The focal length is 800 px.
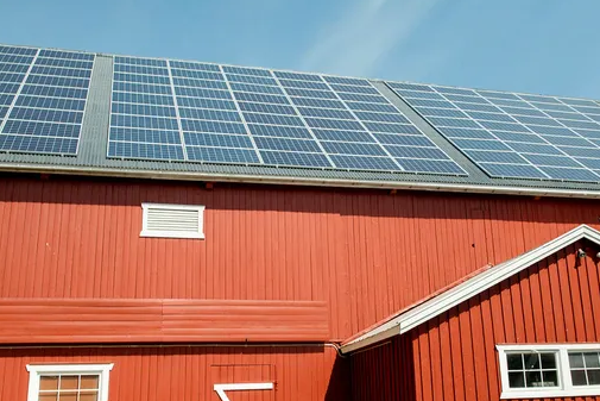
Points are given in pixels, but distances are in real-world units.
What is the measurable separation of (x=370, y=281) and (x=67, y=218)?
20.8ft

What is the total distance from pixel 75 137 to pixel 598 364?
451 inches

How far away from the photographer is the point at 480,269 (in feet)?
59.0

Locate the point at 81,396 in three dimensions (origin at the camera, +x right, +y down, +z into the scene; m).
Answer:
(-4.02, 3.61, 15.46)

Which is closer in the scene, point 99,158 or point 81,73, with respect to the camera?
point 99,158

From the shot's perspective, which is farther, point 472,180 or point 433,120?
point 433,120

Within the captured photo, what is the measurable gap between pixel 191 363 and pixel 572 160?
11.1 meters

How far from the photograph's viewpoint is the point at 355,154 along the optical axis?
1869 cm

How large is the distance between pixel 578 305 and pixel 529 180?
4.65m

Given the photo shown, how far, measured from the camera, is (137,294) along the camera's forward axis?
1610 cm

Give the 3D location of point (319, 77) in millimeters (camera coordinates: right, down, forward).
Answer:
(607, -3866, 25134)

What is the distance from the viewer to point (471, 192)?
18.2 metres

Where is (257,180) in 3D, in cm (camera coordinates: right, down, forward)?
(-89, -44, 1708)

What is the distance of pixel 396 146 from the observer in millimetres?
19659

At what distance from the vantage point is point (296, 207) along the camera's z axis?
17.4 m

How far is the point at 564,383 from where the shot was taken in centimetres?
1431

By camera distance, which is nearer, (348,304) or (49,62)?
(348,304)

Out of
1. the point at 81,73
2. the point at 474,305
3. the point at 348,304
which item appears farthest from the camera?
the point at 81,73

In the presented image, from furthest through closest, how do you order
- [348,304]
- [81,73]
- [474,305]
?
1. [81,73]
2. [348,304]
3. [474,305]

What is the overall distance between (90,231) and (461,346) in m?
7.55

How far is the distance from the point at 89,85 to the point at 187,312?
7.88m

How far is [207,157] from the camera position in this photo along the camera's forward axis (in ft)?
56.6

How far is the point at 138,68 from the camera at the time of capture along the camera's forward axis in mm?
23359
